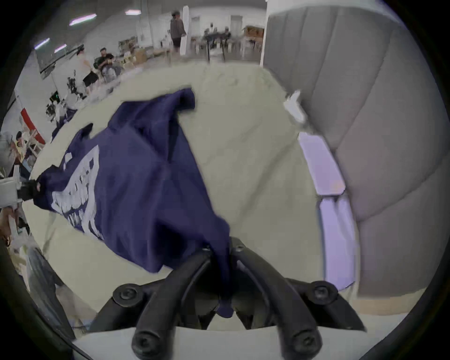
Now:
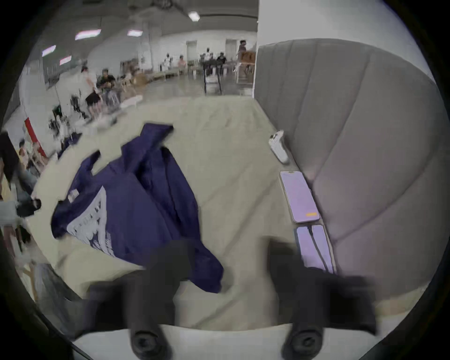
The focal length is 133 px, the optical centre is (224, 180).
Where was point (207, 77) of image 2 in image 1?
[210, 50]
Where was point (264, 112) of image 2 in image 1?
[275, 78]
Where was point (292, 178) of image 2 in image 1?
[312, 142]
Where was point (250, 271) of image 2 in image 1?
[266, 253]
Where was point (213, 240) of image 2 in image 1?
[218, 209]
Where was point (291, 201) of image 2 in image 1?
[313, 167]
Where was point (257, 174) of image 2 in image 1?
[272, 134]
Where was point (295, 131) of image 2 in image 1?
[313, 93]
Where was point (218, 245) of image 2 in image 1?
[224, 216]
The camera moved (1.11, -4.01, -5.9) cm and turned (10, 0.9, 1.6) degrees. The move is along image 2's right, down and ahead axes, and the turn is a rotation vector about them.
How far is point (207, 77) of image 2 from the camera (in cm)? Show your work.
Match in image 1: (210, 50)
Lens distortion: too large to triangulate
Depth ≈ 229.1 cm
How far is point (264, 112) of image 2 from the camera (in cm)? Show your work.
Match in image 1: (275, 78)
Lens distortion: too large to triangulate
Depth ≈ 61.1 cm
